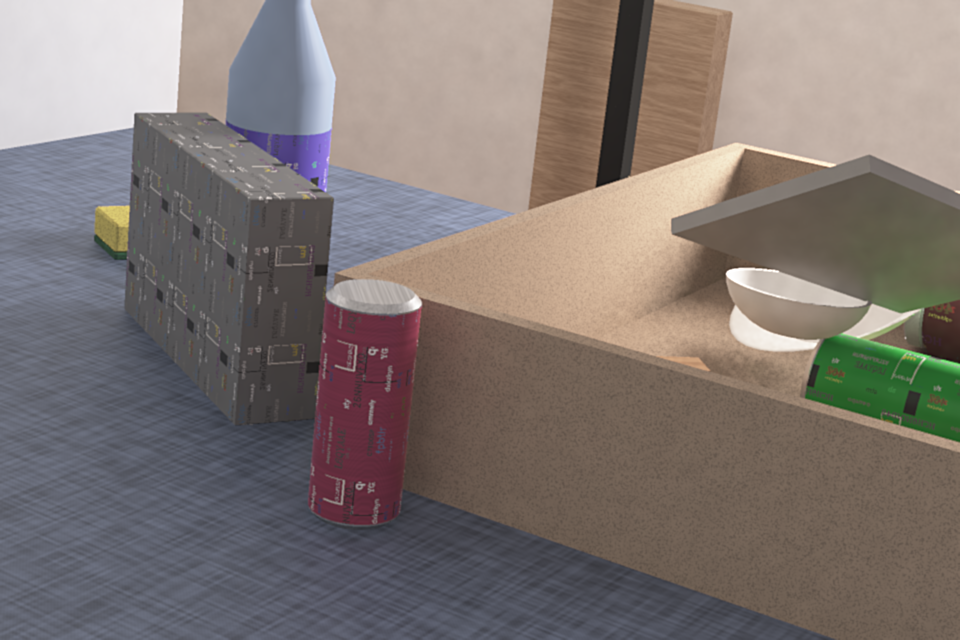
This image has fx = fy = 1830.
How far is the bowl @ (791, 311) from me, looking through this camera? In inches, please. A rough figure will do. Return JSON. Answer: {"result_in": 47}
What's the difference between how far the point at (709, 153) is and how far the can @ (363, 403) is from the camera? In inches, please. A rough figure will do. Return JSON. Answer: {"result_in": 21}
Which has the larger distance to the camera, the box @ (228, 265) or the point at (807, 619)? Return JSON. Answer: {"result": "box @ (228, 265)"}
Distance of the tray @ (845, 233) from camera < 30 inches? Return JSON. Answer: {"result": false}
Estimate how far the box @ (228, 265) lies from the bowl @ (791, 311) in the physical scene. In inches, please. A rough figure will do. Return JSON. Answer: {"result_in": 14}
